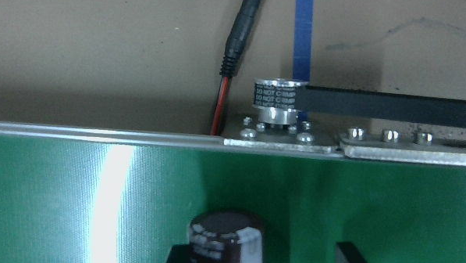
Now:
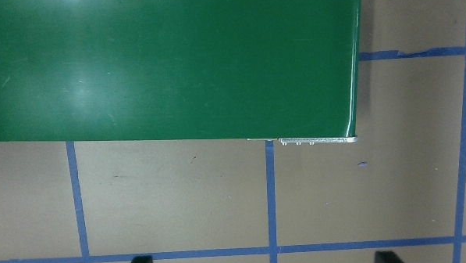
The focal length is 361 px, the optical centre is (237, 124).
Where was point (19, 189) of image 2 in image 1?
out of view
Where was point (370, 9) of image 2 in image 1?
out of view
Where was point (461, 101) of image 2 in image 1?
out of view
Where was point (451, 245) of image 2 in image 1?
out of view
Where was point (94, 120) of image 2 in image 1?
out of view
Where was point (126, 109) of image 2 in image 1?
out of view
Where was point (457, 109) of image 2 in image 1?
out of view
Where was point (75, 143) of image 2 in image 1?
out of view
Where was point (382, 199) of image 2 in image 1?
out of view
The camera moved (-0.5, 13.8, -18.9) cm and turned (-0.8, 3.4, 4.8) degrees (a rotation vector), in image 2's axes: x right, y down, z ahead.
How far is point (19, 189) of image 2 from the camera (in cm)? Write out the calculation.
Same point in image 1: out of view, so can't triangulate
Depth by eye ~ 45.1 cm
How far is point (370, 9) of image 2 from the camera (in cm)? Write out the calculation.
Same point in image 1: out of view, so can't triangulate
Depth by eye ~ 40.9 cm
